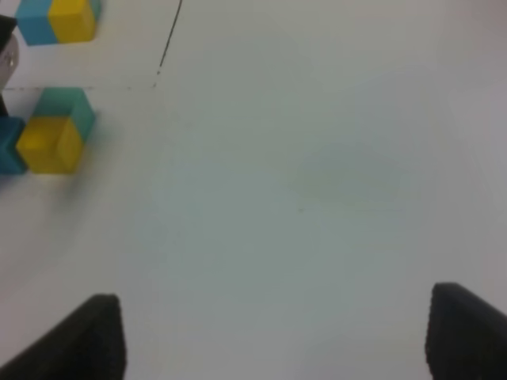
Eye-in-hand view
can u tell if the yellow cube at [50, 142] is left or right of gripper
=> left
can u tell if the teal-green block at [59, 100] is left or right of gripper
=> left
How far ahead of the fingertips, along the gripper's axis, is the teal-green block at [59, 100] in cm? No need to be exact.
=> 36
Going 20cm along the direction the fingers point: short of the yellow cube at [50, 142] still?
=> yep
